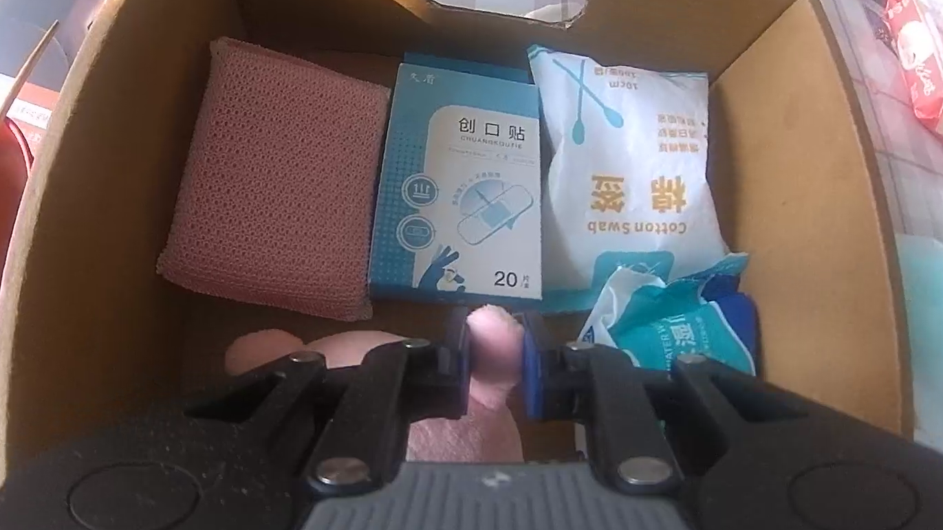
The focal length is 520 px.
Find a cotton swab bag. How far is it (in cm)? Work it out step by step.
Pixel: (627, 173)
Endpoints: (548, 170), (707, 160)
Size in the image = sqrt((707 - 548)^2 + (170 - 160)^2) = 159 px
Real size ≈ 7.4 cm
Depth = focal length * real size / size in the image = 520 * 7.4 / 159 = 24.2 cm
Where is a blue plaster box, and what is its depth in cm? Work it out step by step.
Pixel: (462, 187)
Endpoints: (380, 175), (542, 186)
Size in the image = sqrt((542 - 380)^2 + (186 - 175)^2) = 162 px
Real size ≈ 7.1 cm
Depth = focal length * real size / size in the image = 520 * 7.1 / 162 = 22.8 cm
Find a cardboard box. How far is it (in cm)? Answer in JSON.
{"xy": [799, 173], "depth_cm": 20.3}
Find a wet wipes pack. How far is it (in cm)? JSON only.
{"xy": [682, 324], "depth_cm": 19.9}
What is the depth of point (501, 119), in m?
0.238
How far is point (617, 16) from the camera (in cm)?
23.4
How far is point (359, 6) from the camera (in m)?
0.230
